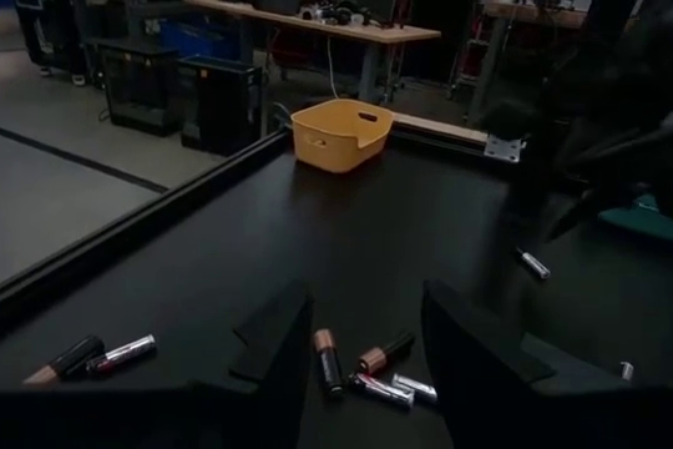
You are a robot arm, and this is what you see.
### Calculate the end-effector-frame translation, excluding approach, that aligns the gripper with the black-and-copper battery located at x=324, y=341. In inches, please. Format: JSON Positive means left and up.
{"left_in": 0.4, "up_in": -4.7}

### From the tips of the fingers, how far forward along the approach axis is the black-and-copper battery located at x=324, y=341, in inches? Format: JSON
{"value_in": 5.9}

